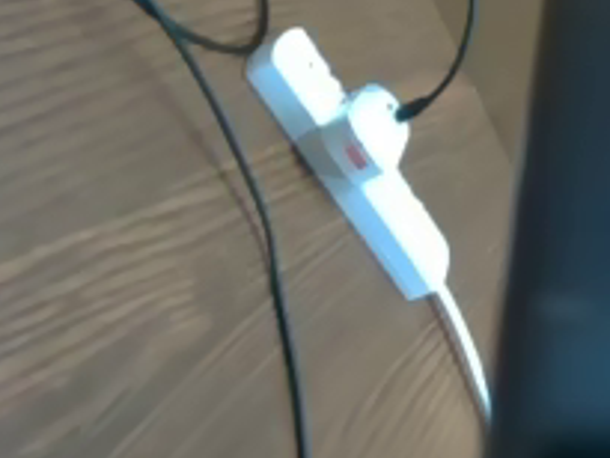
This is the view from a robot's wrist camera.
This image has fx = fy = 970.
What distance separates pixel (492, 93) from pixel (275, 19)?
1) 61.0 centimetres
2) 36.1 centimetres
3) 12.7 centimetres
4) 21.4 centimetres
2
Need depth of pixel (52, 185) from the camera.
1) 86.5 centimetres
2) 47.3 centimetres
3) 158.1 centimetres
2
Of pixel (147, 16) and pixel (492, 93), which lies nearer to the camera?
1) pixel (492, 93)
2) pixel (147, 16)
2
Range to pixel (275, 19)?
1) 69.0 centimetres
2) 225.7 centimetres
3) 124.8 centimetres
1
